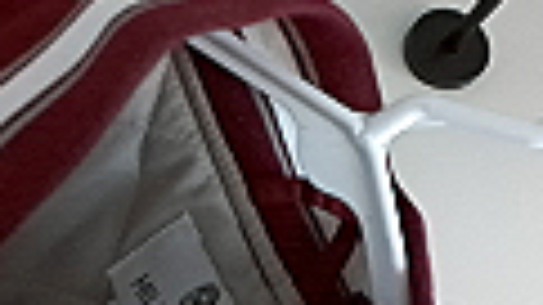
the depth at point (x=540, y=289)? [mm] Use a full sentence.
Along the camera's viewing axis, point (x=540, y=289) is 198 millimeters out.
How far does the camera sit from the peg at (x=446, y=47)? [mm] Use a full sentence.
The peg at (x=446, y=47) sits 212 millimeters from the camera.
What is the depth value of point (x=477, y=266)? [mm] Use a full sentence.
Looking through the camera, point (x=477, y=266) is about 201 millimeters away.
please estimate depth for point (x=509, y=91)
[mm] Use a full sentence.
Point (x=509, y=91) sits 216 millimeters from the camera.
